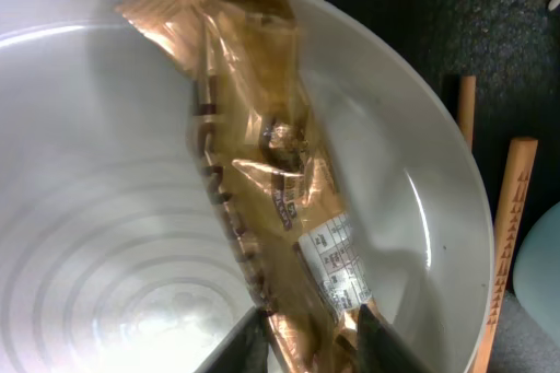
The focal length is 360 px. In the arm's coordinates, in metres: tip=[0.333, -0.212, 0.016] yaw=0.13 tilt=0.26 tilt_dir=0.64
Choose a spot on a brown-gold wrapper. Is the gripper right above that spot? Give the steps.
Brown-gold wrapper: at (283, 208)
Where the gripper would land: (312, 323)
Offset right in the picture ≈ -0.008 m
Offset up in the picture ≈ 0.033 m
Picture right, in the arm's axes = (cos(yaw), sin(yaw)) = (cos(0.13), sin(0.13)) = (0.992, 0.130)
Picture up, in the arm's axes = (-sin(yaw), cos(yaw)) = (-0.130, 0.992)
Move = offset right * picture right + offset up * picture up = -0.008 * (0.992, 0.130) + 0.033 * (-0.130, 0.992) = (-0.012, 0.032) m
New position = tip + move = (0.333, -0.212) + (-0.012, 0.032) = (0.321, -0.180) m
Distance to move = sqrt((-0.012)^2 + 0.032^2) = 0.034 m
Lined up (within 0.02 m)? 0.034 >= 0.02, so no
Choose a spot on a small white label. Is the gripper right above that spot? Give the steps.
Small white label: at (334, 260)
Where the gripper would land: (312, 323)
Offset right in the picture ≈ 0.005 m
Offset up in the picture ≈ 0.017 m
Picture right, in the arm's axes = (cos(yaw), sin(yaw)) = (cos(0.13), sin(0.13)) = (0.992, 0.130)
Picture up, in the arm's axes = (-sin(yaw), cos(yaw)) = (-0.130, 0.992)
Move = offset right * picture right + offset up * picture up = 0.005 * (0.992, 0.130) + 0.017 * (-0.130, 0.992) = (0.003, 0.018) m
New position = tip + move = (0.333, -0.212) + (0.003, 0.018) = (0.336, -0.194) m
Distance to move = sqrt(0.003^2 + 0.018^2) = 0.018 m
Lined up (within 0.02 m)? 0.018 < 0.02, so yes
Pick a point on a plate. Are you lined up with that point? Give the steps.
Plate: at (97, 220)
Where the gripper would land: (312, 323)
Offset right in the picture ≈ -0.053 m
Offset up in the picture ≈ 0.027 m
Picture right, in the arm's axes = (cos(yaw), sin(yaw)) = (cos(0.13), sin(0.13)) = (0.992, 0.130)
Picture up, in the arm's axes = (-sin(yaw), cos(yaw)) = (-0.130, 0.992)
Move = offset right * picture right + offset up * picture up = -0.053 * (0.992, 0.130) + 0.027 * (-0.130, 0.992) = (-0.056, 0.020) m
New position = tip + move = (0.333, -0.212) + (-0.056, 0.020) = (0.277, -0.192) m
Distance to move = sqrt((-0.056)^2 + 0.020^2) = 0.059 m
Lined up (within 0.02 m)? 0.059 >= 0.02, so no
